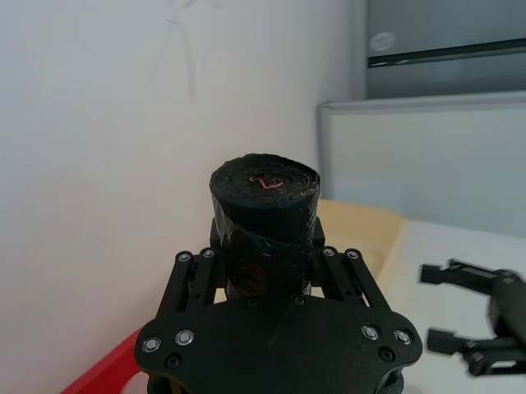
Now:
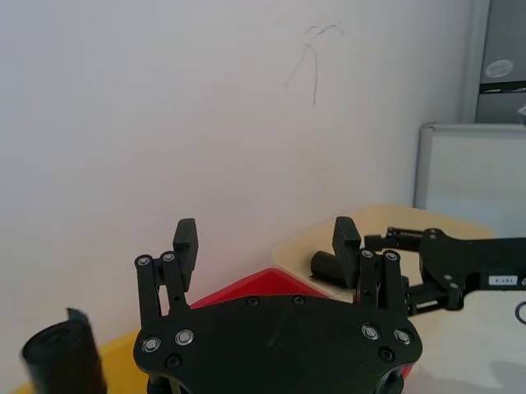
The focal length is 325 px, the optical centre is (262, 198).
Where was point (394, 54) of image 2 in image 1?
[282, 30]
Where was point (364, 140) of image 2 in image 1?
[262, 128]
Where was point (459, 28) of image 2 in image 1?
[343, 2]
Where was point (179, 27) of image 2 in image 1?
out of view
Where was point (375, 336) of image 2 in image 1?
on the gripper
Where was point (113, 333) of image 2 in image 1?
out of view
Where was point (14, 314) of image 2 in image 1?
out of view
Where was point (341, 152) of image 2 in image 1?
[238, 144]
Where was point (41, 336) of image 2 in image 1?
out of view
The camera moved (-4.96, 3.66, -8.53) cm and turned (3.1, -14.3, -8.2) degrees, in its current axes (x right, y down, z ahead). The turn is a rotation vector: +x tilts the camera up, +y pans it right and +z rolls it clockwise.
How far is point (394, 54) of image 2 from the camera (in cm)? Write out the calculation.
In image 1: (282, 30)
Lens distortion: small
With the camera's turn undone = (282, 30) rotated by (-3.1, 14.3, 8.2) degrees = (388, 53)
Disparity in x = 388 − 394 = -6 px, too small to triangulate
Estimated depth ≈ 77.1 cm
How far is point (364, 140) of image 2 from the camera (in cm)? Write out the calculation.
In image 1: (262, 128)
Lens distortion: small
With the camera's turn undone = (262, 128) rotated by (-3.1, 14.3, 8.2) degrees = (353, 151)
Disparity in x = 353 − 364 = -11 px
Pixels from centre = 353 − 262 = 91 px
Depth = (focal length × move right − pixels from centre × move ahead) ÷ disparity = (325 × (-4.96) − 91 × (-8.53)) ÷ (-11) = (-1612 − (-776.23)) ÷ (-11) = -835.77 ÷ (-11) = 76.0 cm
